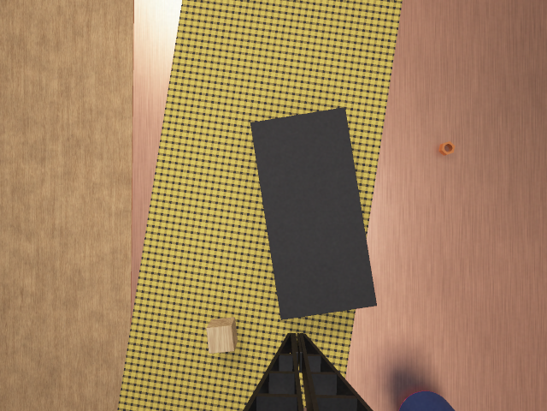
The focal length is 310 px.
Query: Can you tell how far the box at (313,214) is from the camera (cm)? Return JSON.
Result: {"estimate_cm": 38.1}
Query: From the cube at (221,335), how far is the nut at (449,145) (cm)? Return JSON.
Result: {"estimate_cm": 39.2}
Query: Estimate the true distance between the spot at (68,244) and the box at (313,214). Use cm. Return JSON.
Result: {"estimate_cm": 121.4}
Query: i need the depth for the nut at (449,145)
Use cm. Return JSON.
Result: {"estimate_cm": 41.9}
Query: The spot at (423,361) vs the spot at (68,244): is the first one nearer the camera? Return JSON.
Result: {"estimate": true}
